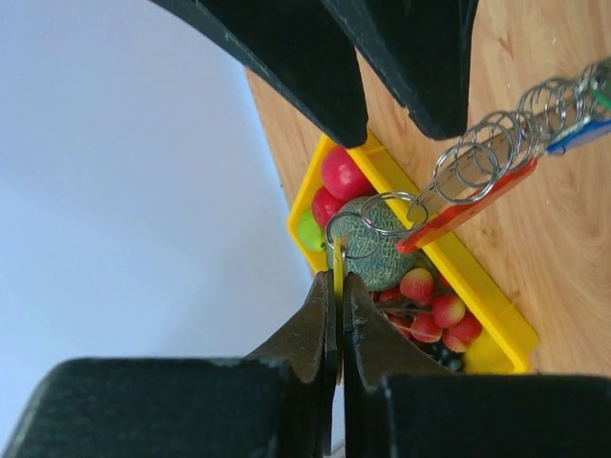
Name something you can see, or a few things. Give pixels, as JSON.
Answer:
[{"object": "flat red tag", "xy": [467, 210]}, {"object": "keyring", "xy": [495, 143]}, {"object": "yellow key", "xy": [338, 256]}]

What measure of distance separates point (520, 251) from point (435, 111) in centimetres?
37.6

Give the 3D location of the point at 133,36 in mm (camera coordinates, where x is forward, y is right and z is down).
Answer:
(717, -286, -321)

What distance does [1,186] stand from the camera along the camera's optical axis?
0.63m

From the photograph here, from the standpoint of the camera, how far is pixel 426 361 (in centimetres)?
7.9

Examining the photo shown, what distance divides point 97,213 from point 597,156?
2.218 ft

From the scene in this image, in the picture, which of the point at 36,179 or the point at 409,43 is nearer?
the point at 409,43

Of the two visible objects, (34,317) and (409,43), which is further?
(34,317)

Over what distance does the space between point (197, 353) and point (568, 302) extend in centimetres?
59.6

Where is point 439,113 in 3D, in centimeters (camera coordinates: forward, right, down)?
(10.7, 3.6, -3.1)

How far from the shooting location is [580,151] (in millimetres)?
340

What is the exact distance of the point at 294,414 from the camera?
0.04 m

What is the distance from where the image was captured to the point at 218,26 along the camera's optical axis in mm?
121

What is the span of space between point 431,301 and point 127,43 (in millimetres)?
637

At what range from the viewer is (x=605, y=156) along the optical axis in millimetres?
326

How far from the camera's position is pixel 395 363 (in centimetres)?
7.7

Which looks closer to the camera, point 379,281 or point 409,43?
point 409,43

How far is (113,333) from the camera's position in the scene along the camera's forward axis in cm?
68.6
